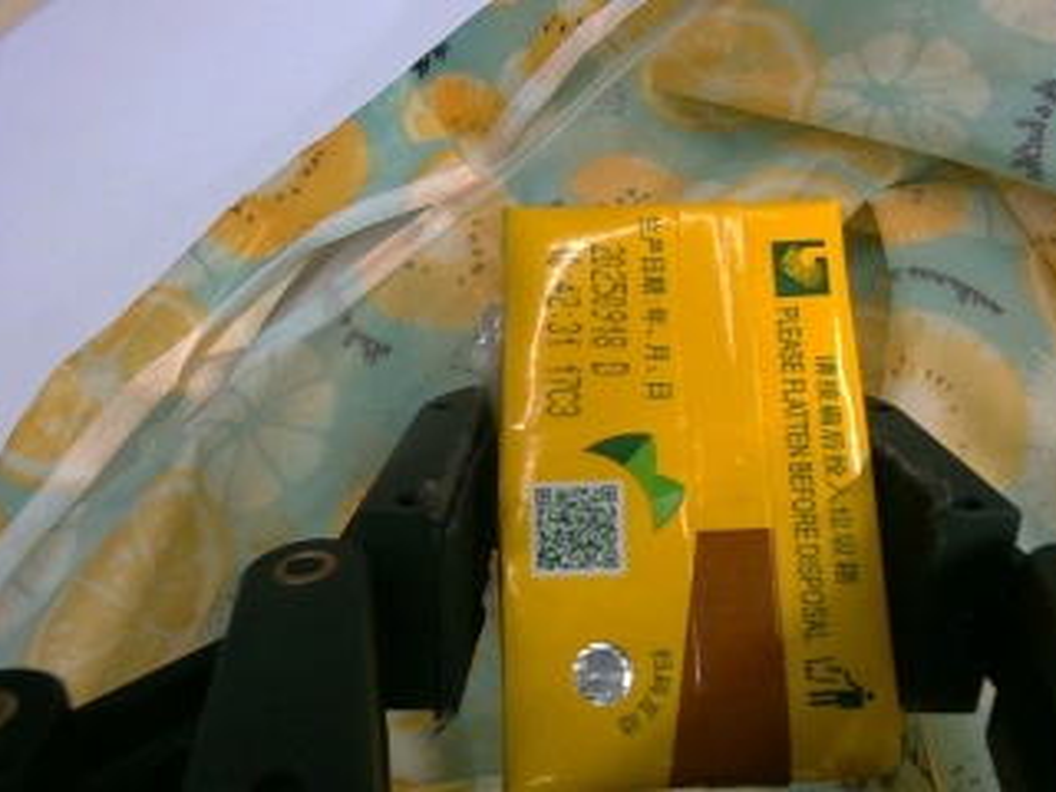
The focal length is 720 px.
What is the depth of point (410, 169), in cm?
18.4
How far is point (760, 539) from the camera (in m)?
0.079
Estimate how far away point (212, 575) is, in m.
0.156
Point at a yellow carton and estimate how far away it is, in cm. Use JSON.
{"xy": [684, 480], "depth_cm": 8.1}
